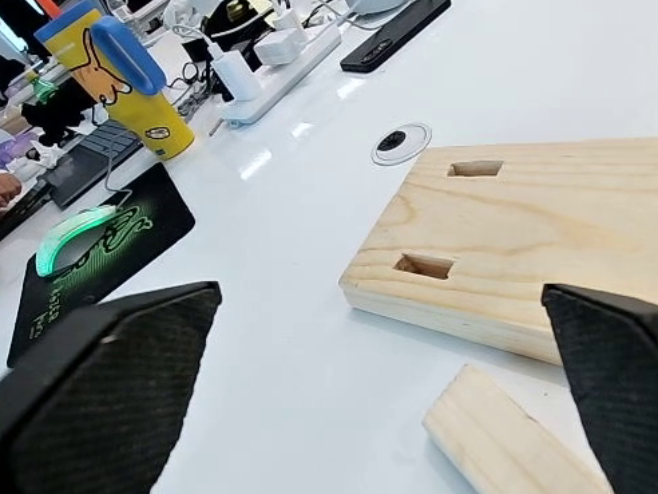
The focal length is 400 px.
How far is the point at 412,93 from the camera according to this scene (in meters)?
0.431

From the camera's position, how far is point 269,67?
651 millimetres

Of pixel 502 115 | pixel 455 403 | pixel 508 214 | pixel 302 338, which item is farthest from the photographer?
pixel 502 115

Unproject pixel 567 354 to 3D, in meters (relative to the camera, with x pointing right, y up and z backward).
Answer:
(0.051, -0.023, -0.080)

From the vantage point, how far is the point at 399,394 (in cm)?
20.8

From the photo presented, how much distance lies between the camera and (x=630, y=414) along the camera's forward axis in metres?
0.060

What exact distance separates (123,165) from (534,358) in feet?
2.546

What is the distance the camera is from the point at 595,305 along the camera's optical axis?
0.231 ft

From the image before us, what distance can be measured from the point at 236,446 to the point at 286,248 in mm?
163

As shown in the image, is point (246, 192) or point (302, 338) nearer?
point (302, 338)

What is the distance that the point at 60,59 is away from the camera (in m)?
0.584

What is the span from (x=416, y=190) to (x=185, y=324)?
21.7cm

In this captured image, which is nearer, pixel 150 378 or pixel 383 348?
pixel 150 378

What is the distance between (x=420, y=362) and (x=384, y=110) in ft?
0.996

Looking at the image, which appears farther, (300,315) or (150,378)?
(300,315)

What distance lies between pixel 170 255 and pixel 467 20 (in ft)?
1.438

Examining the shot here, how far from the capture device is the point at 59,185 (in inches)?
34.09

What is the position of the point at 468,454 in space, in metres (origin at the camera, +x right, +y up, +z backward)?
(0.056, -0.083, -0.153)

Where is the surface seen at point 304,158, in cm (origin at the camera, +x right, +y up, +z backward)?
(-2.6, 9.6, -45.5)

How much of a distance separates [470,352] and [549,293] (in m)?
0.126

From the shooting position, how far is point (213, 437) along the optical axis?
0.253 metres

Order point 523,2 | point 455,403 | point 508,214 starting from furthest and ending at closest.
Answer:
point 523,2 → point 508,214 → point 455,403

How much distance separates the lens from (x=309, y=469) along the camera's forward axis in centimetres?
20.6
